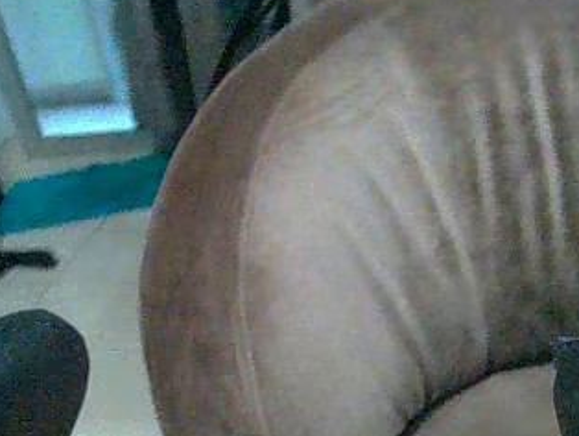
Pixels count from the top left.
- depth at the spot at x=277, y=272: 53.1 centimetres
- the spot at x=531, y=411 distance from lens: 65.6 centimetres
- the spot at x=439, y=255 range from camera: 64.8 centimetres
